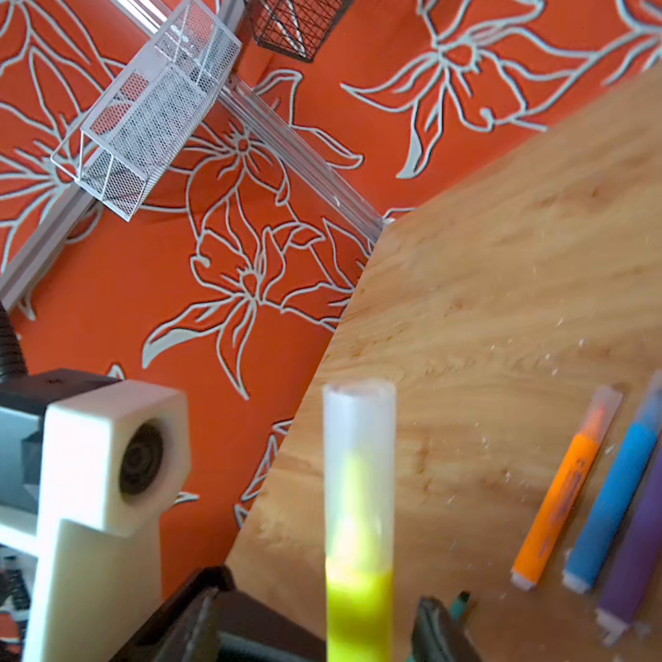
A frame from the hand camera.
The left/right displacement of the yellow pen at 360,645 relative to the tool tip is 0.4 in to the right.
